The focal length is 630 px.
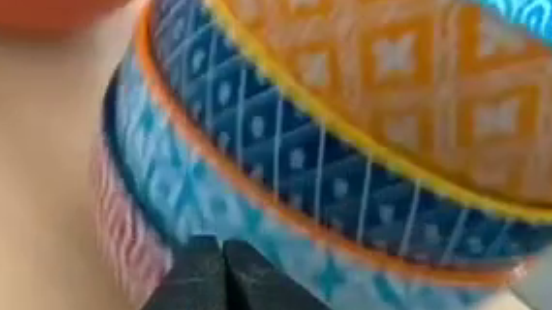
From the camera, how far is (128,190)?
158mm

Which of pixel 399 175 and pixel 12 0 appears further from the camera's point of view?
pixel 12 0

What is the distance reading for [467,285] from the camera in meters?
0.149

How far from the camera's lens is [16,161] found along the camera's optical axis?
21.3 centimetres

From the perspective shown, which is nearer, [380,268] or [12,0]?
[380,268]

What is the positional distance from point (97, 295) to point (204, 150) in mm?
80

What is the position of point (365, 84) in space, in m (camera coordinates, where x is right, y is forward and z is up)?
(0.016, 0.121, 0.013)

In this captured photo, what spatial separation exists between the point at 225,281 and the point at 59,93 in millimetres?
187

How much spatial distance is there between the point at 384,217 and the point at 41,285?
110 millimetres

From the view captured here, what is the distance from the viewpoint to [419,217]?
0.435 ft

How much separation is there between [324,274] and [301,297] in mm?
60

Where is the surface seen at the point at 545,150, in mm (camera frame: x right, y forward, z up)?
(48, 124, 1)

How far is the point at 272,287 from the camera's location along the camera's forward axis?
8.5 centimetres

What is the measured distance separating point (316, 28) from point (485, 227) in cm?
5.3

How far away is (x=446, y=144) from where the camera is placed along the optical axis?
12.4 centimetres

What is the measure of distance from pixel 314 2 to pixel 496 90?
35 mm

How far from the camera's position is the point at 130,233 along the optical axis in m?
0.160

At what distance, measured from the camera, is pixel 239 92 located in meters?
0.131

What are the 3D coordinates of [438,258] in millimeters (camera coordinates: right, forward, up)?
(33, 140, -22)

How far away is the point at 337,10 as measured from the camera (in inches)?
4.62
